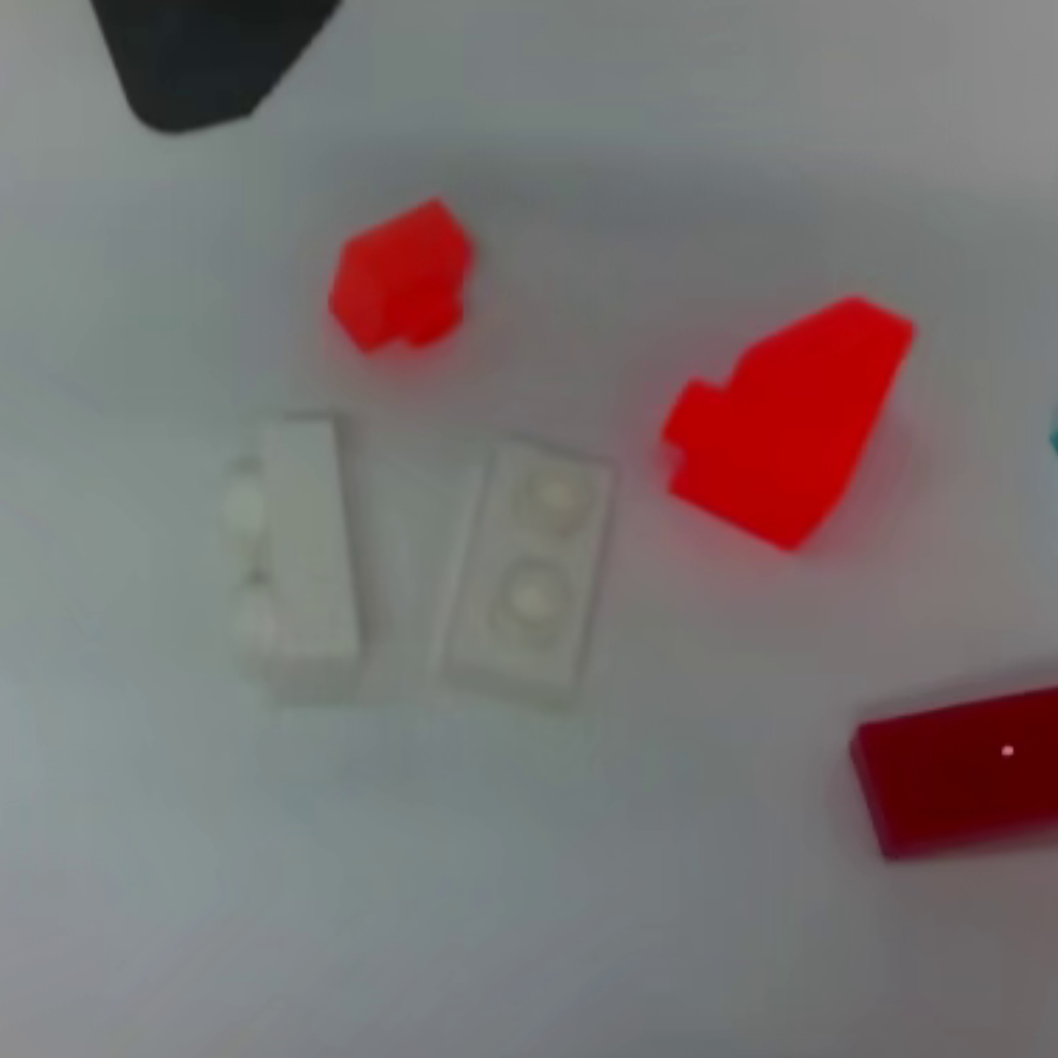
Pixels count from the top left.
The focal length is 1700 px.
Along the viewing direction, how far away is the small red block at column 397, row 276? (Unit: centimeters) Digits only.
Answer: 21.7
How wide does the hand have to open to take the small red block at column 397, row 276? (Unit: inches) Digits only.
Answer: 0.8
